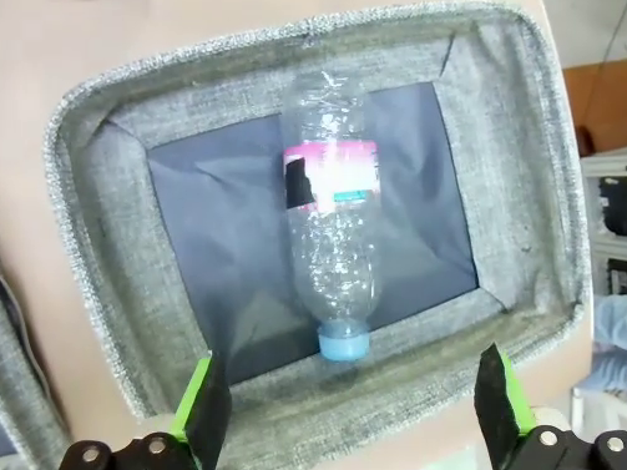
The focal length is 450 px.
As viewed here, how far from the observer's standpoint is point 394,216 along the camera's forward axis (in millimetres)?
305

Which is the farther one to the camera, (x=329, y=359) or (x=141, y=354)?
(x=329, y=359)

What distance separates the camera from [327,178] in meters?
0.248

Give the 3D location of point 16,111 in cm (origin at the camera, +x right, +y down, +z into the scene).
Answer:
(-18.9, -7.9, 23.8)

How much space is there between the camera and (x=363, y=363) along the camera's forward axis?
0.987 ft

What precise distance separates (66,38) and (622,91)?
6.280 feet

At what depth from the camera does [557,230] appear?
278 millimetres

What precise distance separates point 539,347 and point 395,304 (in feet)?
0.343

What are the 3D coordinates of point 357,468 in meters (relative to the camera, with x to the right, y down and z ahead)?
(0.034, 0.185, 0.327)

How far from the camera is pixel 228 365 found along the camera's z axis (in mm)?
284

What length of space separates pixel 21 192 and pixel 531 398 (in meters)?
0.446

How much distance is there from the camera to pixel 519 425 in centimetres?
9.6

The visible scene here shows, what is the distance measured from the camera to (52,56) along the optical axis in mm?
240

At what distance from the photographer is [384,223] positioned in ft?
0.998

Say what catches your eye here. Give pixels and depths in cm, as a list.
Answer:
- bottle [328,241]: 25.7 cm
- basket [298,31]: 19.7 cm

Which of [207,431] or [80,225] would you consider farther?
[80,225]

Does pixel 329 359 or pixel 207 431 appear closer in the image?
pixel 207 431

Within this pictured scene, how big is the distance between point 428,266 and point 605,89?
1.637 m
